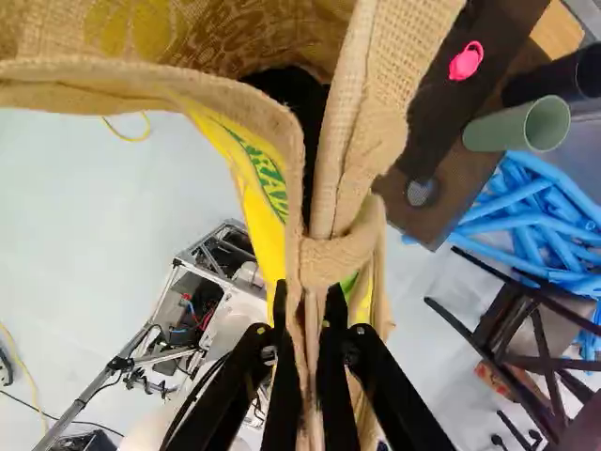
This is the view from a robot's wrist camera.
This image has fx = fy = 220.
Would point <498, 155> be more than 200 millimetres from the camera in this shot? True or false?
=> True
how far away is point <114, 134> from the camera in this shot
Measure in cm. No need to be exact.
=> It's 105 centimetres away.
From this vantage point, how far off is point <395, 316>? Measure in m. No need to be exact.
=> Its depth is about 1.37 metres.
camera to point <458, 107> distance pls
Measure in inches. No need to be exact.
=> 20 inches, roughly.
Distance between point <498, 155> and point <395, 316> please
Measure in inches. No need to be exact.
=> Somewhere around 43 inches.
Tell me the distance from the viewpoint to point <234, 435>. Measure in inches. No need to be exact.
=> Point <234, 435> sits about 4 inches away.
